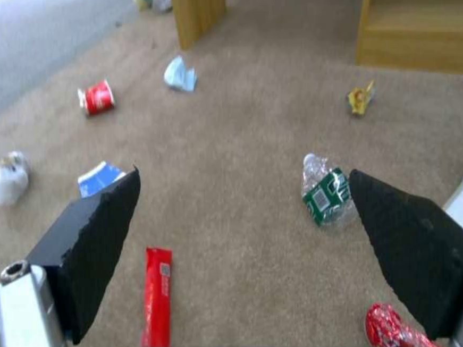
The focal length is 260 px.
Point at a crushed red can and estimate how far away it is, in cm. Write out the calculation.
Location: (95, 100)
Opposite edges: (79, 104), (111, 93)
Size in pixels = sqrt((111 - 79)^2 + (104 - 93)^2) = 34 px
True size ≈ 10.8 cm
Depth = focal length * true size / size in pixels = 260 * 10.8 / 34 = 82.6 cm
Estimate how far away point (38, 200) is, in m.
0.675
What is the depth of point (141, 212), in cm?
59.0
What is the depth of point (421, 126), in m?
0.602
